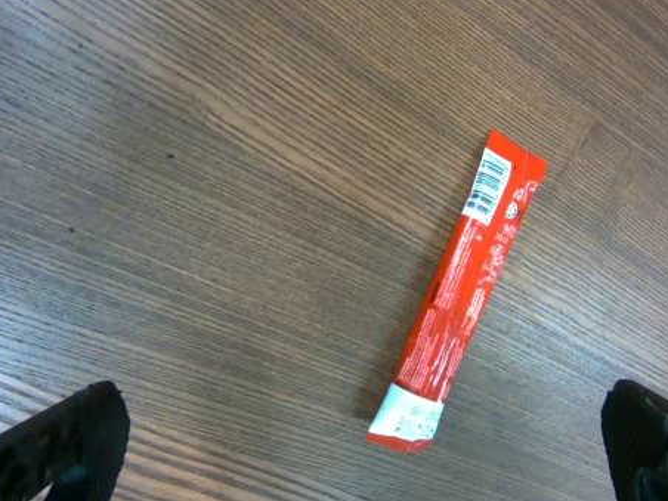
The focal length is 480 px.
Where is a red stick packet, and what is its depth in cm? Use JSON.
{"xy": [512, 169], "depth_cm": 22.9}
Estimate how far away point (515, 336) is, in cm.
24.6
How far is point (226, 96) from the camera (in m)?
0.190
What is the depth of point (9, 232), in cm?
17.6
